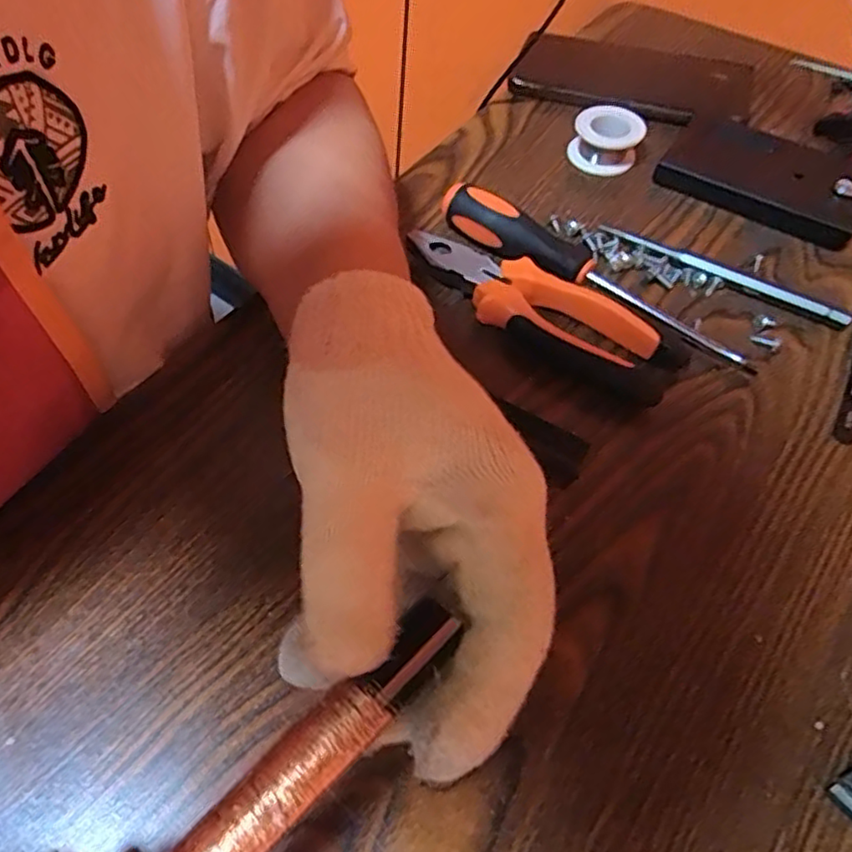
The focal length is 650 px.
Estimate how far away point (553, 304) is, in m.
0.337
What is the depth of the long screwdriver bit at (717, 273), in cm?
36.5
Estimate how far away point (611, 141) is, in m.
0.412
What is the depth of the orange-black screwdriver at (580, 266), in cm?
35.5
